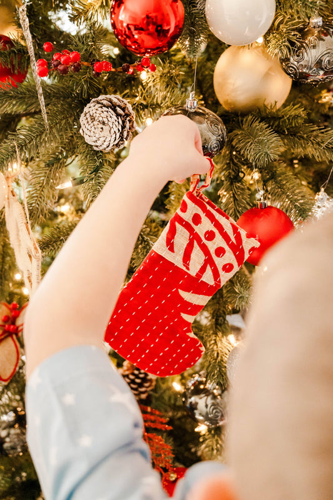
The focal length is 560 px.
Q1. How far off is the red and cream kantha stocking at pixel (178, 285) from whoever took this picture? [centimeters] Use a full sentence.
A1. From the viewpoint of this photo, the red and cream kantha stocking at pixel (178, 285) is 60.1 cm away.

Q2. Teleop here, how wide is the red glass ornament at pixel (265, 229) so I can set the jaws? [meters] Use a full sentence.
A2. The span of the red glass ornament at pixel (265, 229) from edge to edge is 0.063 m.

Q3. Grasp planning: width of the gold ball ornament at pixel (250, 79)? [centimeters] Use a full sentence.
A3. In reality, the gold ball ornament at pixel (250, 79) is 8.1 cm wide.

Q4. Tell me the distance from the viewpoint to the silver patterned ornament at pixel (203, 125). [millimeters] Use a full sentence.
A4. The camera is separated from the silver patterned ornament at pixel (203, 125) by 532 mm.

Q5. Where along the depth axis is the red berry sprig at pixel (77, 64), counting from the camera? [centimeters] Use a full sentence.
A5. Looking through the camera, the red berry sprig at pixel (77, 64) is about 54.3 cm away.

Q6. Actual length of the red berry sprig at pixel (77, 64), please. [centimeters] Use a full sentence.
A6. At its longest, the red berry sprig at pixel (77, 64) measures roughly 11.5 cm.

